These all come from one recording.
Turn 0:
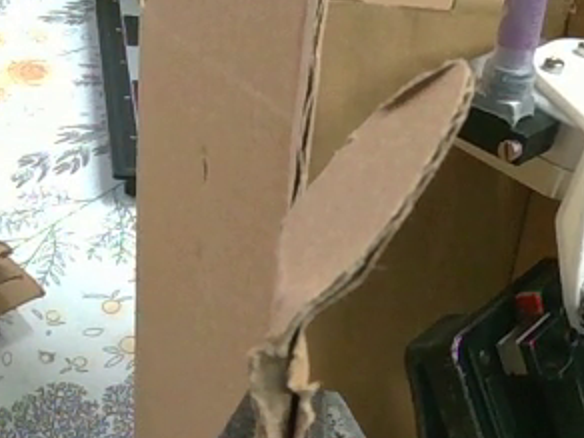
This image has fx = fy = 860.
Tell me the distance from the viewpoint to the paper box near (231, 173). 5.6 in.
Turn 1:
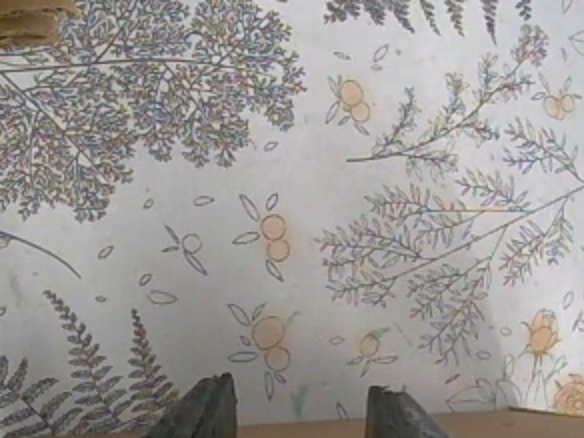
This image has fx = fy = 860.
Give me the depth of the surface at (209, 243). 11.4 in.
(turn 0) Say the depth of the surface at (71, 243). 16.4 in.
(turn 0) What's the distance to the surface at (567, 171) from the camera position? 8.2 in.
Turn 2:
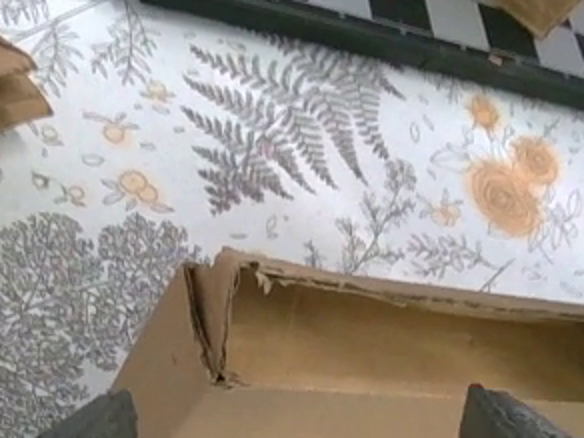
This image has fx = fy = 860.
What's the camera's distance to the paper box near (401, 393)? 7.3 in.
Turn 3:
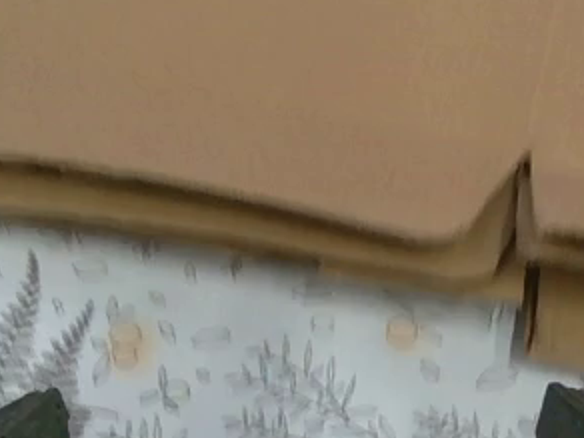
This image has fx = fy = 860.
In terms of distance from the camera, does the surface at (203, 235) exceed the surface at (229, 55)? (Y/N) N.
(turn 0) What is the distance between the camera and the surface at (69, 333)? 14.8 in.
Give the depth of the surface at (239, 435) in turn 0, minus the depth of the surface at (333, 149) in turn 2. -11.5 in.
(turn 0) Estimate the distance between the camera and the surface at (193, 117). 6.0 in.
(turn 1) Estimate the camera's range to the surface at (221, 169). 11.6 in.
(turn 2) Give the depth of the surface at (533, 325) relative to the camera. 8.3 in.
